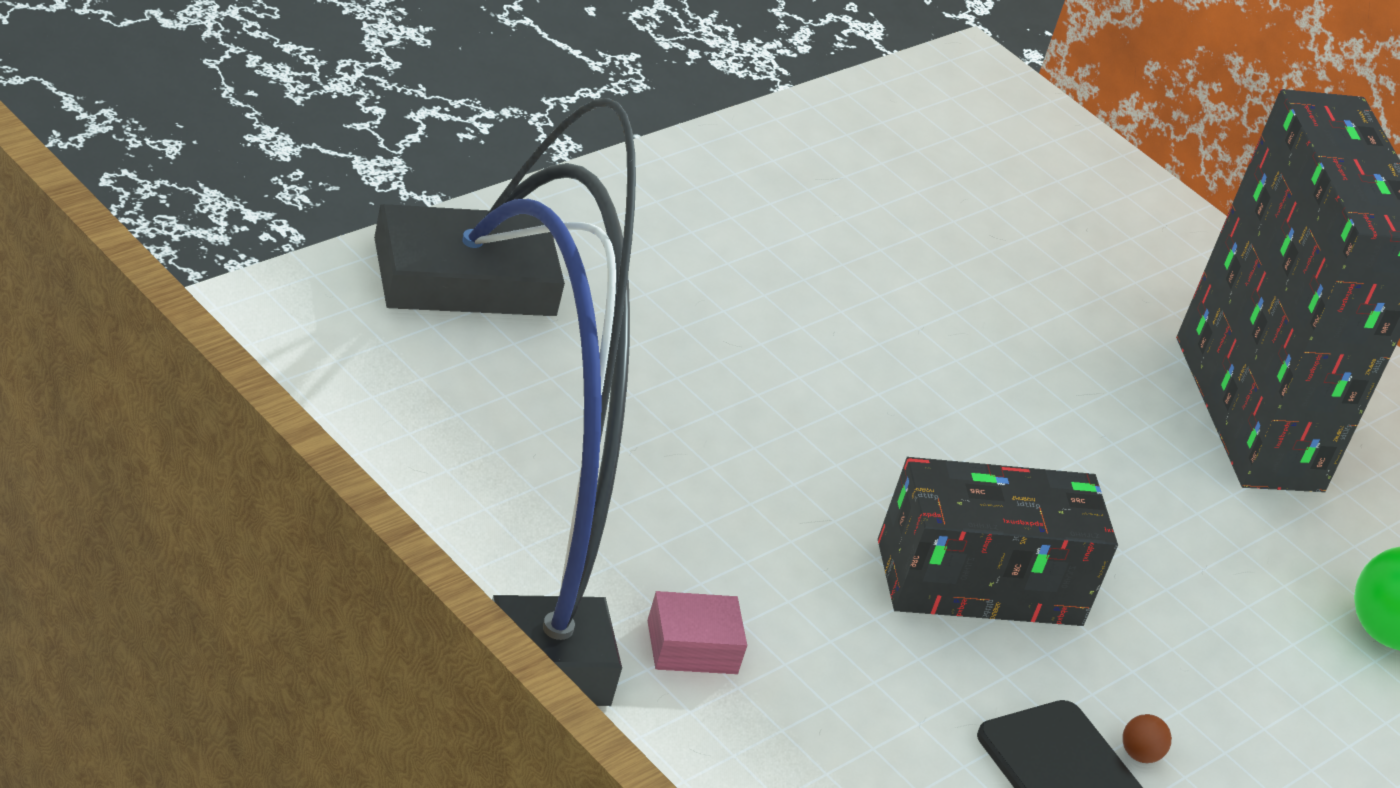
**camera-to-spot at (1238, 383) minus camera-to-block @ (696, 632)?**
The additional distance from the camera to the spot at (1238, 383), beyond the block @ (696, 632), is 0.27 meters.

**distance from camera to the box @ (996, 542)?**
The range from the camera to the box @ (996, 542) is 1.74 meters.

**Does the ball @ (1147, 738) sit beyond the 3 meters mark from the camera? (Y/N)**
N

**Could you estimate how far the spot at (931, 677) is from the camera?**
Looking through the camera, the spot at (931, 677) is about 1.73 meters away.

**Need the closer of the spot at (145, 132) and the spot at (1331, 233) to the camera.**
Of the spot at (145, 132) and the spot at (1331, 233), the shallower in depth is the spot at (1331, 233).

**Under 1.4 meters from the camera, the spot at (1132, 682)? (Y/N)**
N

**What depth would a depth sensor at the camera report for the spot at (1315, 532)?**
The camera sees the spot at (1315, 532) at a depth of 1.92 meters.

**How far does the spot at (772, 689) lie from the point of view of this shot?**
The photo places the spot at (772, 689) at a depth of 1.69 meters.

